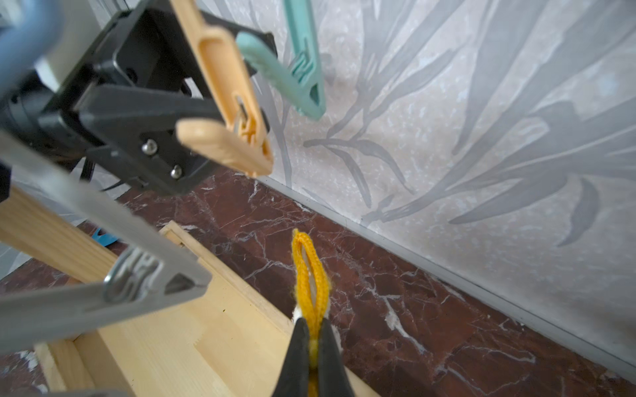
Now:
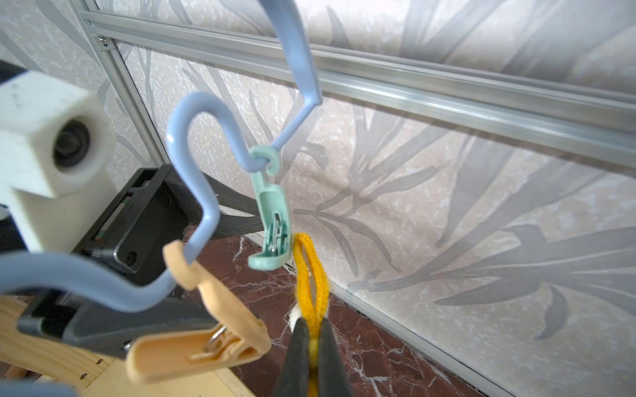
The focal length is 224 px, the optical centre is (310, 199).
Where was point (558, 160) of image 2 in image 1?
[602, 1]
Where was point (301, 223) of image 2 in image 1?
[312, 157]
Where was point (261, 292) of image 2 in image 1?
[276, 227]
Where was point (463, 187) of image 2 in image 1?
[484, 70]
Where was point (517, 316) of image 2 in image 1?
[540, 222]
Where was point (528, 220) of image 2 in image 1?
[560, 96]
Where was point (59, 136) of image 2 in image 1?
moved
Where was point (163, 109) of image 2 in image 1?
hidden
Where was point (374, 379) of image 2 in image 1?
[386, 297]
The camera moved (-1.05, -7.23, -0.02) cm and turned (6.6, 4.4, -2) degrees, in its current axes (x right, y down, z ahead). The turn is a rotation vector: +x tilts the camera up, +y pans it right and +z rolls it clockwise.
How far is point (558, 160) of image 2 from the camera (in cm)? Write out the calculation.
Same point in image 1: (602, 1)
Lens distortion: small, but non-square pixels can throw off triangulation
Estimated depth ≈ 18.4 cm
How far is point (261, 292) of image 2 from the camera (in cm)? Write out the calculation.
Same point in image 1: (276, 227)
Lens distortion: small, but non-square pixels can throw off triangulation
Estimated depth ≈ 45.6 cm
